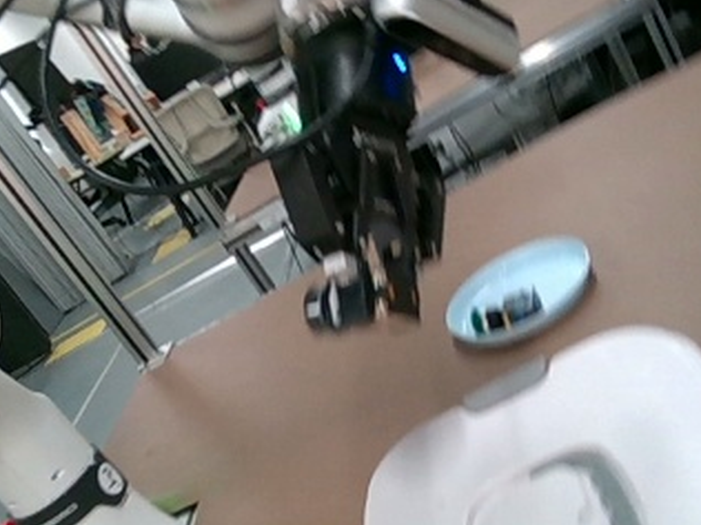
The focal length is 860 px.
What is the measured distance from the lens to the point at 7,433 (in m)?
0.848

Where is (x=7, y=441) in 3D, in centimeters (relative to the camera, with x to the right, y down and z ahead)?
(-34.5, 18.1, 84.9)

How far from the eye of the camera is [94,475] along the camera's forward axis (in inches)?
36.29

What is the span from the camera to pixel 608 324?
88.3 cm

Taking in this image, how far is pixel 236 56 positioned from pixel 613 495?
347 mm

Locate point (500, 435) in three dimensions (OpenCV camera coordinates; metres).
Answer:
(0.097, 0.113, 0.554)

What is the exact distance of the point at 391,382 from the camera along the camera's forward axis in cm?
103.4

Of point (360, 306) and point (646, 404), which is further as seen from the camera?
point (360, 306)

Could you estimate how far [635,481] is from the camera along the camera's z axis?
452 mm

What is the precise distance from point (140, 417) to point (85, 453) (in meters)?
0.476

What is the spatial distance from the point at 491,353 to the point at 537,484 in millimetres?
473

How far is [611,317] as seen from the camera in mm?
889

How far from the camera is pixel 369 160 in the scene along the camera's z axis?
0.518 m

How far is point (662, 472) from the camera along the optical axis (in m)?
0.446

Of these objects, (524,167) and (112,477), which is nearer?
(112,477)

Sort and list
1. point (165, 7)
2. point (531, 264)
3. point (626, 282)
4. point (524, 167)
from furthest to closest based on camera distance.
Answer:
1. point (524, 167)
2. point (531, 264)
3. point (626, 282)
4. point (165, 7)

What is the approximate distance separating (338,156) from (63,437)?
550 mm

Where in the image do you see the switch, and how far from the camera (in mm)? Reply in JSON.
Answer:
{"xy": [340, 309], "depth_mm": 553}
